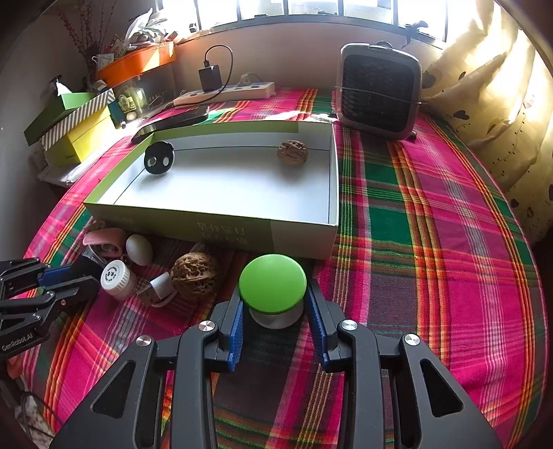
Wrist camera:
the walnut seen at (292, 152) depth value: 19.4 cm
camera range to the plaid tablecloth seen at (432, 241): 14.2 cm
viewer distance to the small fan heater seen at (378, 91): 20.4 cm
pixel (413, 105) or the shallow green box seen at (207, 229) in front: The shallow green box seen at (207, 229)
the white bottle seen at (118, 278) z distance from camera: 12.0 cm
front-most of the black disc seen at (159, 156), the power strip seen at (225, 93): The black disc
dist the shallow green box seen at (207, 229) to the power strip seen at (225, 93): 41.7 cm
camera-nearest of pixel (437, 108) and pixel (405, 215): Pixel (405, 215)
